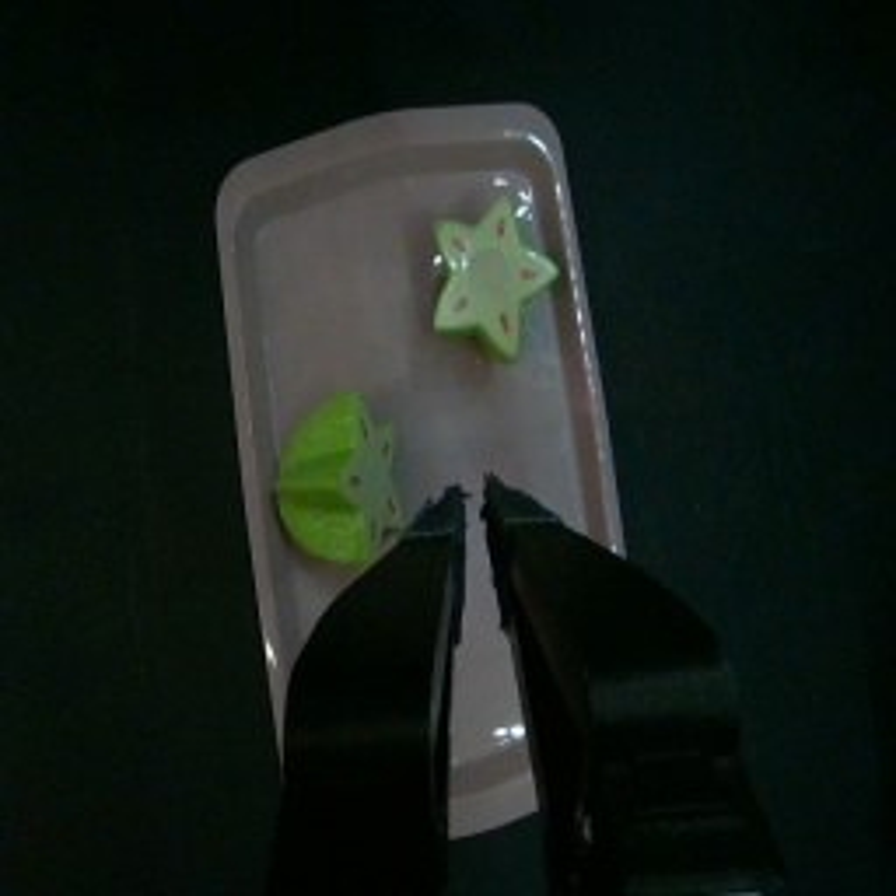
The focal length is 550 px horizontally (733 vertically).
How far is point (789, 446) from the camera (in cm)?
23.9
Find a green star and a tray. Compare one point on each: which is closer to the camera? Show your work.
Green star: at (491, 274), depth ≈ 20.6 cm
Tray: at (327, 243), depth ≈ 23.3 cm
Compare the depths: 20.6 < 23.3
Answer: green star
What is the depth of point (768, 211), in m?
0.247
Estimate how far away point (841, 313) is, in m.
0.245
